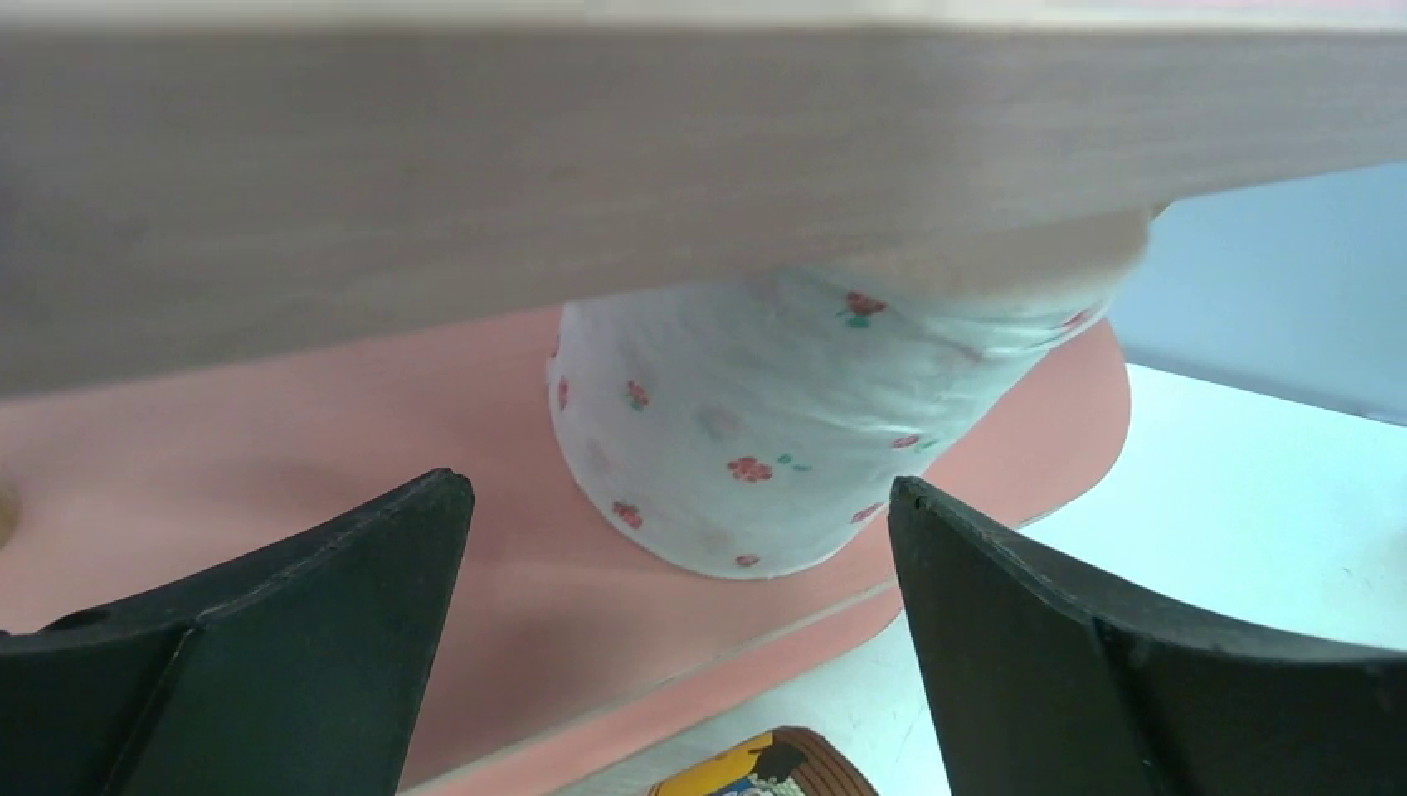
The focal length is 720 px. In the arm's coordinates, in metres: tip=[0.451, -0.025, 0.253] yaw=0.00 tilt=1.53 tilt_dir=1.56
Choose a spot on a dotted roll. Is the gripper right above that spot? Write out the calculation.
Dotted roll: at (780, 435)
Spot straight below the gripper: (674, 488)
Gap right in the image ≈ 0.015 m
Gap up in the image ≈ 0.002 m
Image right, in the arm's axes = (cos(yaw), sin(yaw)) = (cos(0.00), sin(0.00)) = (1.000, 0.000)
Image up, in the arm's axes = (-sin(yaw), cos(yaw)) = (0.000, 1.000)
Move = gap right × image right + gap up × image up = 0.015 × (1.000, 0.000) + 0.002 × (0.000, 1.000) = (0.015, 0.002) m
Goal = tip + move = (0.451, -0.025) + (0.015, 0.002) = (0.466, -0.023) m
Distance to move = √(0.015² + 0.002²) = 0.015 m
Lined up (within 0.02 m)? 0.015 < 0.02, so yes
